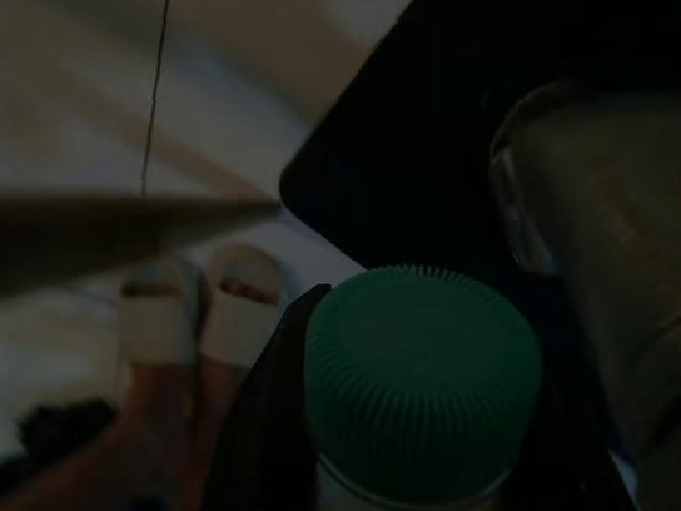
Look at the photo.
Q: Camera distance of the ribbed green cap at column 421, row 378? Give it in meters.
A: 0.061 meters
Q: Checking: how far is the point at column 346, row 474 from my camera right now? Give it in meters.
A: 0.064 meters
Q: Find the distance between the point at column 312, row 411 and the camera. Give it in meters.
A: 0.067 meters
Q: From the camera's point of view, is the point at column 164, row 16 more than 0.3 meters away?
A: Yes
